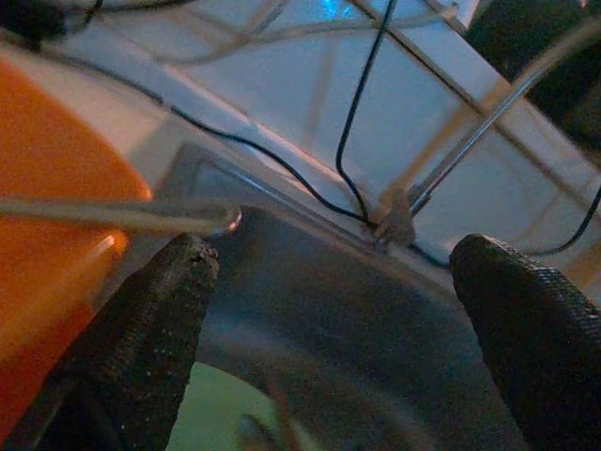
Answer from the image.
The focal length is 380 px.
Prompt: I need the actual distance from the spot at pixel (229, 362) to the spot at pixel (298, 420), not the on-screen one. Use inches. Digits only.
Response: 4.0

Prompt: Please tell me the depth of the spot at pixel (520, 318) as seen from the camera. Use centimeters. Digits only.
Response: 7.2

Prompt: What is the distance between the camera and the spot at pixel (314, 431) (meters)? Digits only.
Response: 0.425

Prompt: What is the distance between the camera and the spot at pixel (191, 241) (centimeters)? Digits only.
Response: 9.6

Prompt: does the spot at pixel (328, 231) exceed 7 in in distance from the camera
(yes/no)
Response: Yes

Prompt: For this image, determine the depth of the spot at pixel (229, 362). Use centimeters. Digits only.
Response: 41.6

